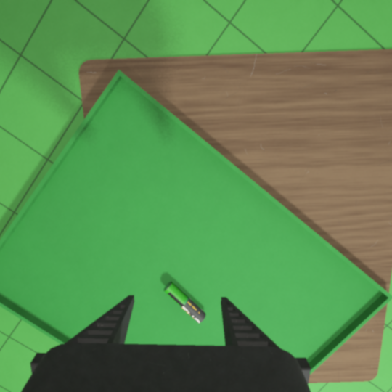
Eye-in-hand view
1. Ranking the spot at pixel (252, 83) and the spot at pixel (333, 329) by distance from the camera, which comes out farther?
The spot at pixel (333, 329), by depth.
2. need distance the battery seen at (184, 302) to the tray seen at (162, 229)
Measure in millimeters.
They're about 67 mm apart.
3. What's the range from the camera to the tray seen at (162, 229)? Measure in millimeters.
241 mm from the camera.
